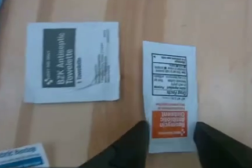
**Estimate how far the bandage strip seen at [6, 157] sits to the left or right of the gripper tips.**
That's 6.9cm left.

